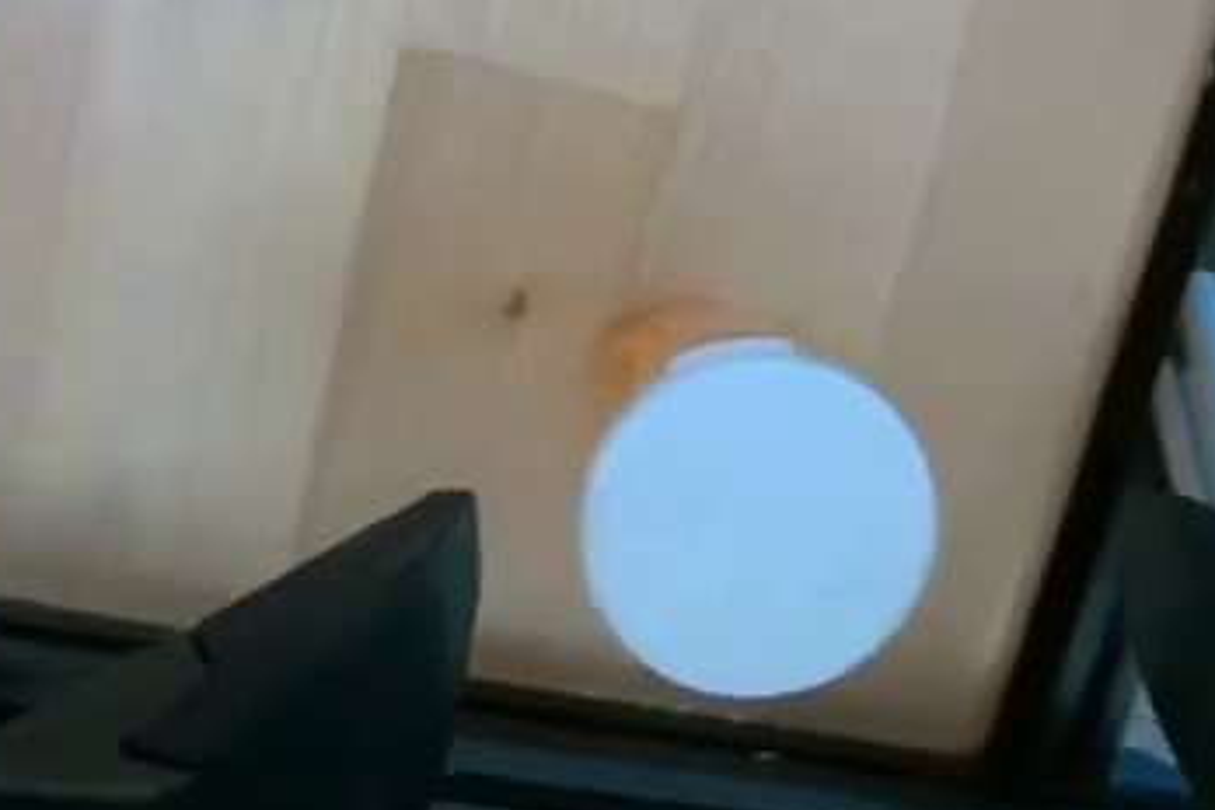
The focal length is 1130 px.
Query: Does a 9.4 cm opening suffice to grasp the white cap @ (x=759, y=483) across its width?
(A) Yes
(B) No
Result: A
